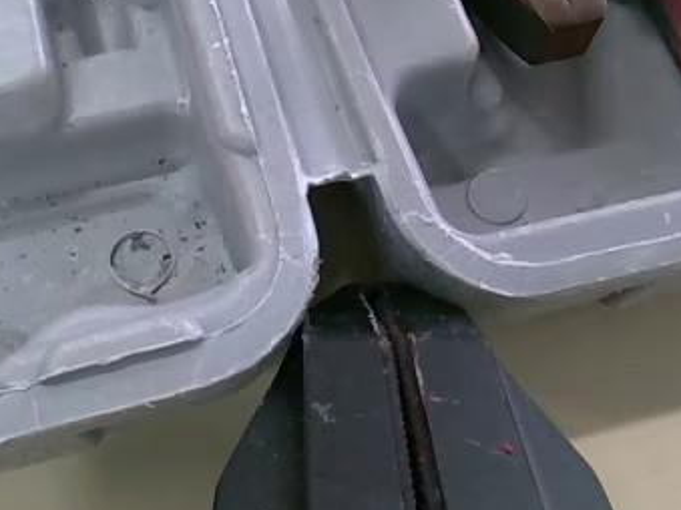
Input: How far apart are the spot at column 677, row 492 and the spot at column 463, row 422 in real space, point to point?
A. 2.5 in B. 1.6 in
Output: A
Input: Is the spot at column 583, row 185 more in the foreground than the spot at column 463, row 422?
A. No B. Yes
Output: A
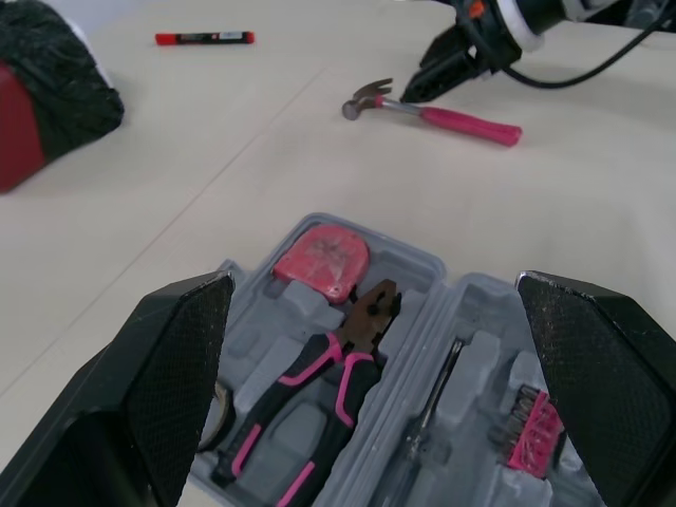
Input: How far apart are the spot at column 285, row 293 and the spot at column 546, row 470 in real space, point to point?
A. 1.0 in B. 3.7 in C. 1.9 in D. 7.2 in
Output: D
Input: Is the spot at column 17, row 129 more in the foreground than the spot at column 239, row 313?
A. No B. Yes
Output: A
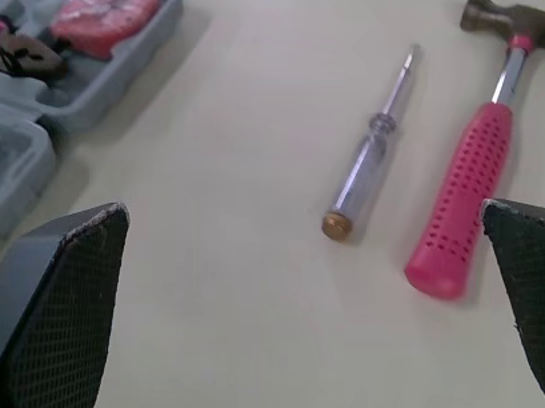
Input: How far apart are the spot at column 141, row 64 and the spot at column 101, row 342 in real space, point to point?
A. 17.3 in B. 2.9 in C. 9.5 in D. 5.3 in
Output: C
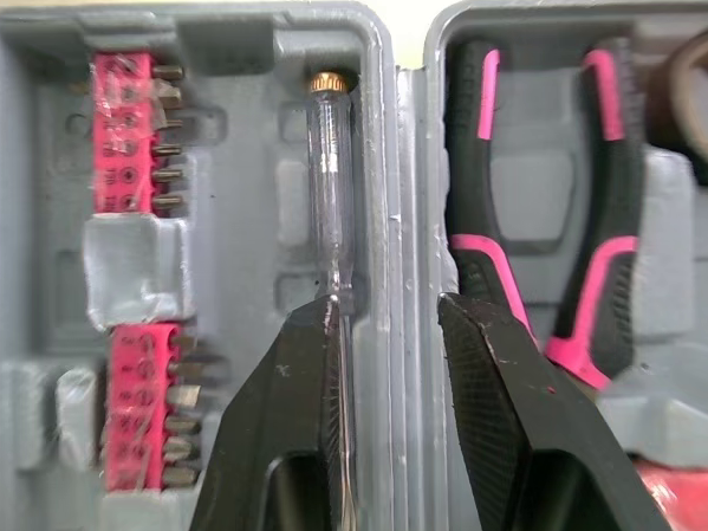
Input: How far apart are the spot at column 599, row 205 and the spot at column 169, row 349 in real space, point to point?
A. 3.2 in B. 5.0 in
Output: B
